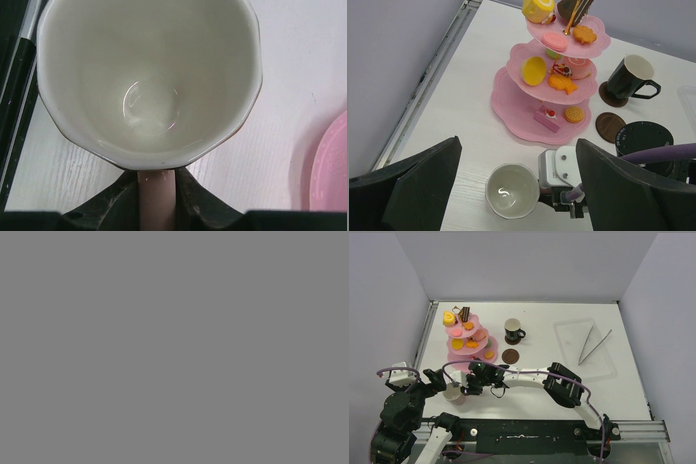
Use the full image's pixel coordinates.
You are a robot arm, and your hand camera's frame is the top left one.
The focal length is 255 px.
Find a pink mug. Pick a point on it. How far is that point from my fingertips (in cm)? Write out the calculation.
Where the fingertips would meet: pixel (158, 171), depth ≈ 14.9 cm
Pink mug: pixel (150, 82), depth ≈ 14.1 cm
Forward = object depth − fingertip depth = 14.1 − 14.9 = -0.8 cm
Right of the fingertips ≈ -0.4 cm
Down from the fingertips ≈ -5.0 cm
Straight-line distance = √(forward² + right² + down²) = √((-0.8)² + (-0.4)² + (-5.0)²) = 5.1 cm
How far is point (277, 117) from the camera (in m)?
0.209
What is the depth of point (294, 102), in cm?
21.1
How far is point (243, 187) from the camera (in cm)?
20.1
